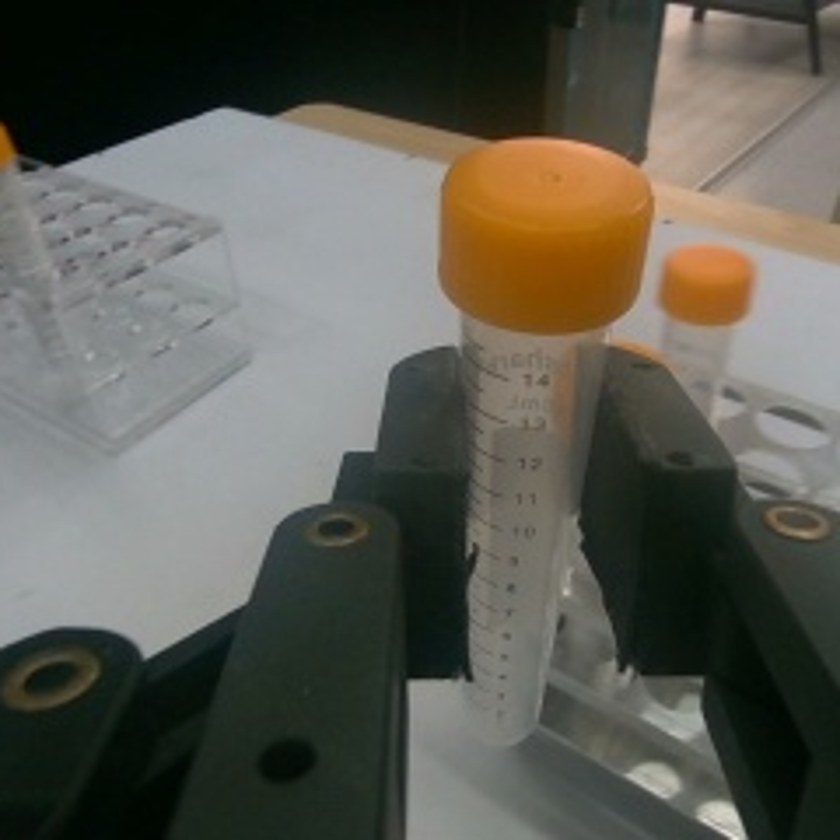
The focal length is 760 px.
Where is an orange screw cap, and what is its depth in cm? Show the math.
Position in the image: (708, 271)
Edges: (663, 285), (750, 285)
Apparent size = 750 − 663 = 87 px
Actual size ≈ 1.9 cm
Distance = focal length × actual size ÷ apparent size = 760 × 1.9 ÷ 87 = 16.6 cm
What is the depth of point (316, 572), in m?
0.07
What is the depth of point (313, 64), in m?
1.14
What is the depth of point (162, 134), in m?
0.60
